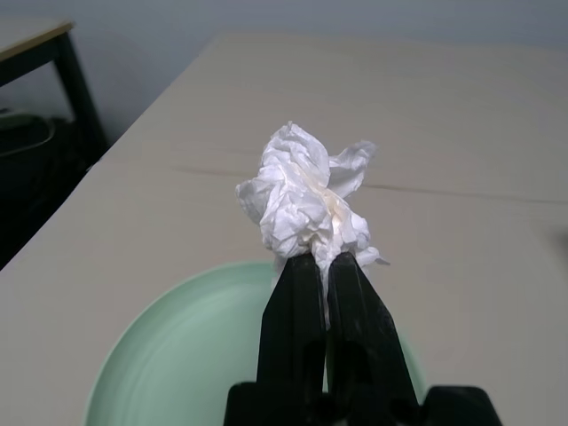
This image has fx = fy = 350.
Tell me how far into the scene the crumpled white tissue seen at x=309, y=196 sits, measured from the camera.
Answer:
The depth is 11.9 cm.
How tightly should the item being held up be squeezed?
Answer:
Lightly, it's thin and tears easily
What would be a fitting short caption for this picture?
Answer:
Crumpled tissue held above a green plate
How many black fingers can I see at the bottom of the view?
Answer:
Two
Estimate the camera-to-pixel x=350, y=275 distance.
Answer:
The camera is 9.9 cm from pixel x=350, y=275.
